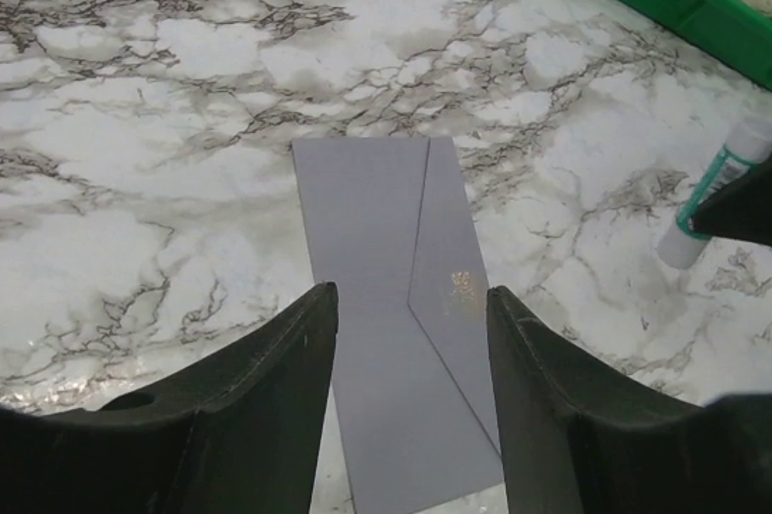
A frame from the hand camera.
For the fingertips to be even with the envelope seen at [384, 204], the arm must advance 15.1 centimeters.
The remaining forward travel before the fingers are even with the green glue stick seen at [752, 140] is 9.9 centimeters.
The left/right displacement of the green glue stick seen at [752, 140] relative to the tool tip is 14.3 centimeters right.
